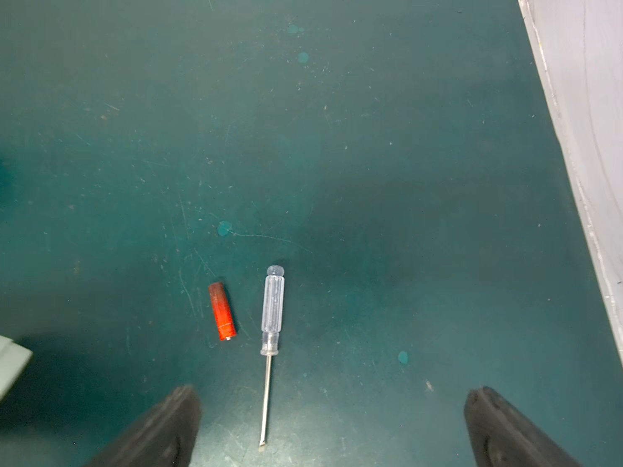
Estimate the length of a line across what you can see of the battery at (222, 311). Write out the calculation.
True size ~ 5.4 cm
Edge pixels: (215, 282), (229, 339)
Apparent size = sqrt((229 - 215)**2 + (339 - 282)**2) = 59 px
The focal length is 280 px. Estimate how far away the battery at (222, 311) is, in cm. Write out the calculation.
Distance from the camera = focal length * true size / apparent size = 280 * 5.4 / 59 = 25.6 cm
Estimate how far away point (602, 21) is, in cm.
29.8
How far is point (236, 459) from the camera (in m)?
0.241
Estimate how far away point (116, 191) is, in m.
0.303
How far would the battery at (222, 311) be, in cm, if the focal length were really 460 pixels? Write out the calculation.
Distance from the camera = focal length * true size / apparent size = 460 * 5.4 / 59 = 42.1 cm
